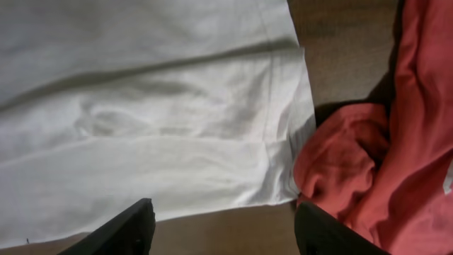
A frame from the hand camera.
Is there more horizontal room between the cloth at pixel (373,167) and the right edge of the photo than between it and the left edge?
No.
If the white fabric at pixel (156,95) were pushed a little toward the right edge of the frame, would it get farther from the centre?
No.
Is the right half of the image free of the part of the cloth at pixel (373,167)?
No.
